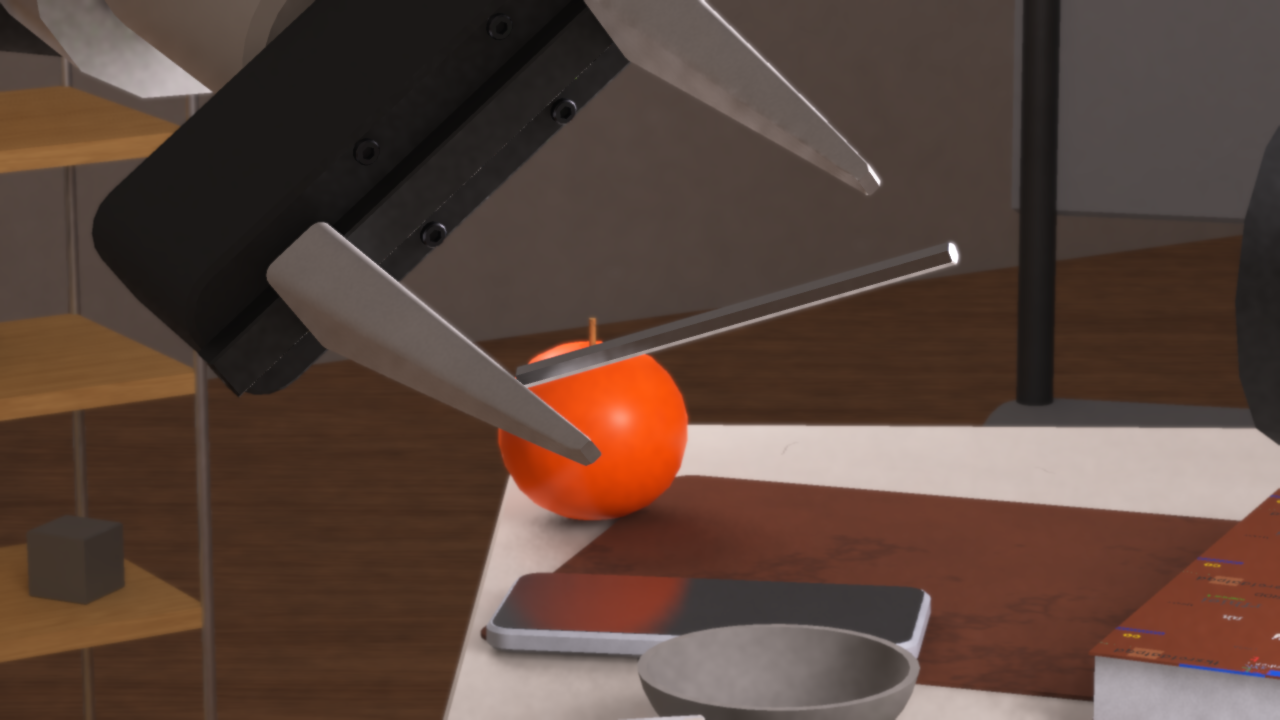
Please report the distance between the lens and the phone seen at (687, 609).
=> 140 centimetres
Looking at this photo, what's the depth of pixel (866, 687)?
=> 130 centimetres
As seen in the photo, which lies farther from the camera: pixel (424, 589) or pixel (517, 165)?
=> Pixel (424, 589)
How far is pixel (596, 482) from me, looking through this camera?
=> 151 centimetres
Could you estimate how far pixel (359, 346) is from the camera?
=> 74 centimetres
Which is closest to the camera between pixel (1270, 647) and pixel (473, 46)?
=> Pixel (473, 46)
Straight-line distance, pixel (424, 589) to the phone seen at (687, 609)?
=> 287 centimetres
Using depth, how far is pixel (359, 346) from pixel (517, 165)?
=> 6 centimetres
